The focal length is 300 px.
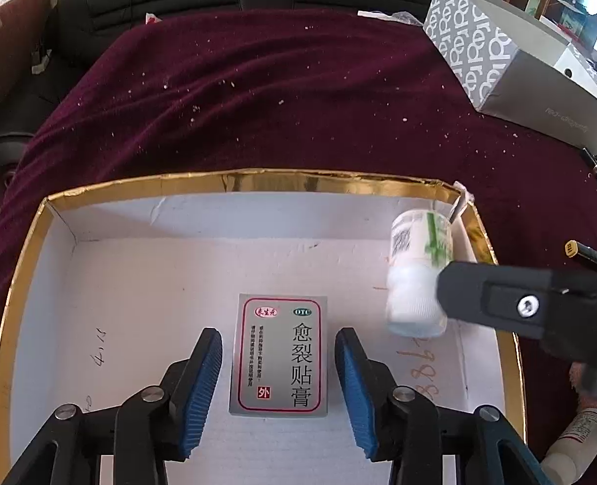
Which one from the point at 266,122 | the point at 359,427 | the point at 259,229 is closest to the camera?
the point at 359,427

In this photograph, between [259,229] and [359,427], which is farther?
[259,229]

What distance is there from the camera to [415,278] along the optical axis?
126 millimetres

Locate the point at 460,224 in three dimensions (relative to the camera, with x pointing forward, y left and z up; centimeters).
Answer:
(14.3, -8.5, 1.1)

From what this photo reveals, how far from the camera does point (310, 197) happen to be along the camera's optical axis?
141 mm

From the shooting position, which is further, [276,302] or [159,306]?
[159,306]

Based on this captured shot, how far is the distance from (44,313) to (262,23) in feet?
1.299

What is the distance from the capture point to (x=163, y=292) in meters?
0.139

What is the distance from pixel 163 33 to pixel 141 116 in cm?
21.6

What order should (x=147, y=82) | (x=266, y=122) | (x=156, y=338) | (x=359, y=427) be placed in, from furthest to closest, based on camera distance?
(x=147, y=82)
(x=266, y=122)
(x=156, y=338)
(x=359, y=427)

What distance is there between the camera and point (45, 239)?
116mm

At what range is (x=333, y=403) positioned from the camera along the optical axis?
12.1 centimetres

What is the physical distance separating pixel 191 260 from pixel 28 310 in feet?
0.300

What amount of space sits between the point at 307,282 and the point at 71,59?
1336 millimetres

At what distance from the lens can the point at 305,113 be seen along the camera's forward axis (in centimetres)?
21.9

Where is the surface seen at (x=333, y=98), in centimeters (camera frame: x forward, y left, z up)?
(23.3, -3.1, 12.1)

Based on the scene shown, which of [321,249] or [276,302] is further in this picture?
[321,249]

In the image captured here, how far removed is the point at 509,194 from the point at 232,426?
0.253 m

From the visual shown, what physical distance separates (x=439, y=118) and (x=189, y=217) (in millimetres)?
230

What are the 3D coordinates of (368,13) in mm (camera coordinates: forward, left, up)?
(895, -284, 877)

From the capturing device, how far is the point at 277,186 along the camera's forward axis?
0.136 m

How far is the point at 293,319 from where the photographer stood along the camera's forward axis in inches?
3.86

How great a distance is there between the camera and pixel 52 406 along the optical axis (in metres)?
0.099
